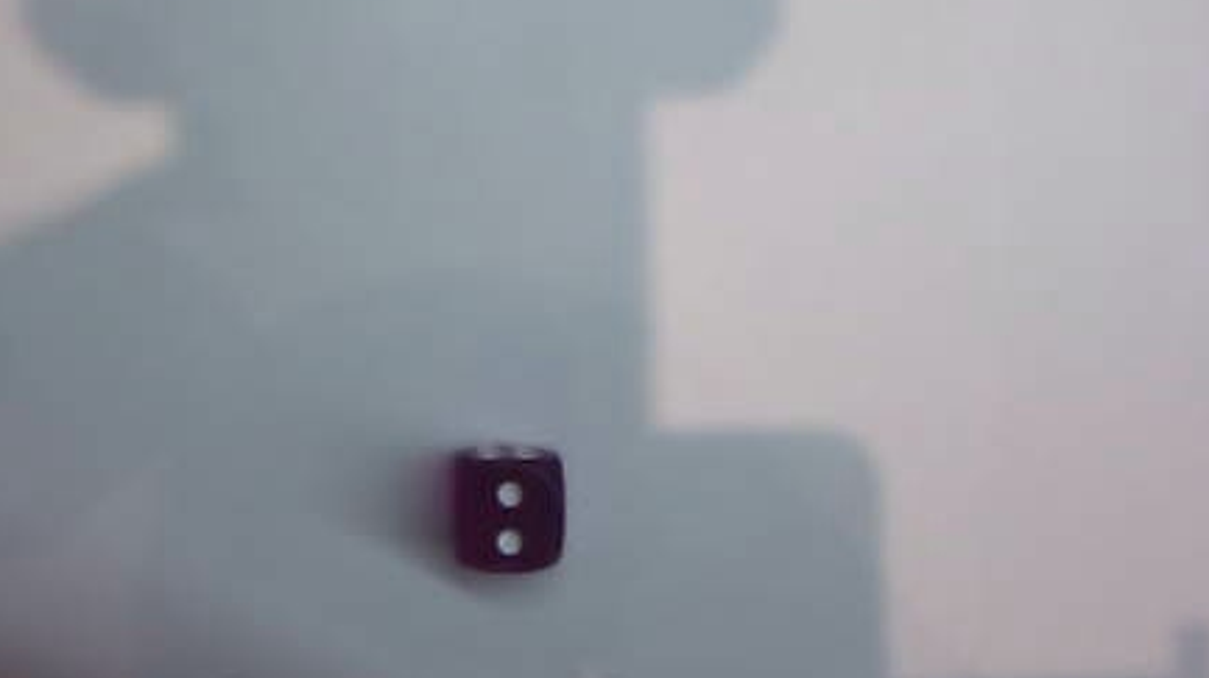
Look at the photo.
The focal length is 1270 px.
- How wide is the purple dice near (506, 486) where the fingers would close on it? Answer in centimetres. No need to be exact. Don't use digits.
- one centimetre
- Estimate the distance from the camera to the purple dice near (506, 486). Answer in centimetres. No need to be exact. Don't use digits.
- thirteen centimetres
